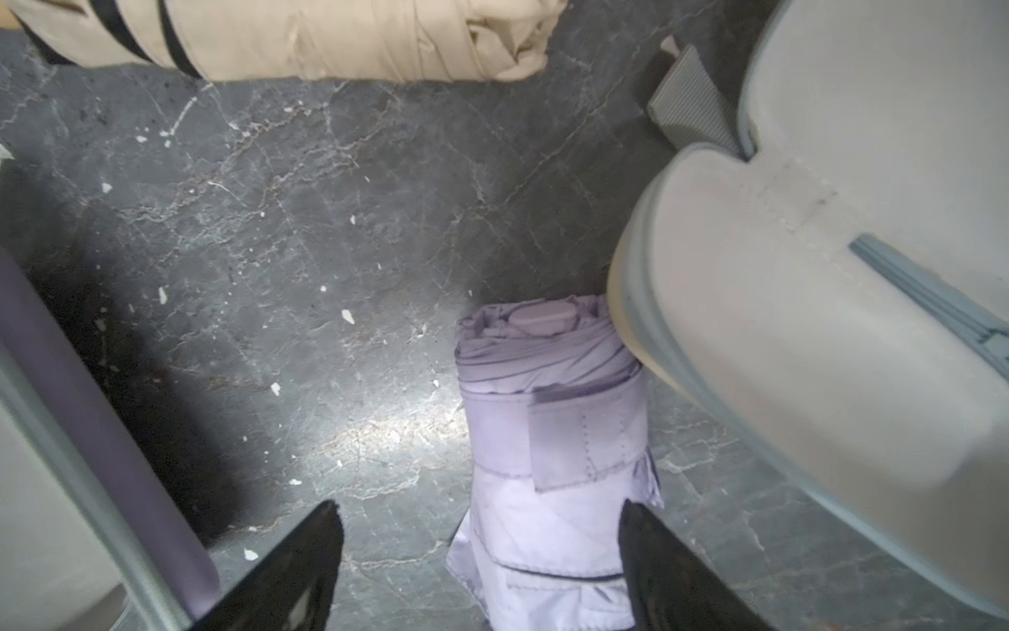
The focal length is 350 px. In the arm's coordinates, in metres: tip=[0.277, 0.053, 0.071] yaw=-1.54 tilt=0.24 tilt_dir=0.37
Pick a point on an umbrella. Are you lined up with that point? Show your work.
Umbrella: at (551, 425)
Going straight down, the gripper lands at: (495, 448)
Error right in the picture ≈ 0.018 m
Error up in the picture ≈ 0.011 m
Picture right, in the arm's axes = (cos(yaw), sin(yaw)) = (cos(-1.54), sin(-1.54)) = (0.031, -1.000)
Picture up, in the arm's axes = (-sin(yaw), cos(yaw)) = (1.000, 0.031)
Move = error right * picture right + error up * picture up = 0.018 * (0.031, -1.000) + 0.011 * (1.000, 0.031) = (0.012, -0.018) m
Target = tip + move = (0.277, 0.053) + (0.012, -0.018) = (0.289, 0.035) m
Distance to move = sqrt(0.012^2 + (-0.018)^2) = 0.022 m
Lined up (within 0.02 m)? 0.022 >= 0.02, so no
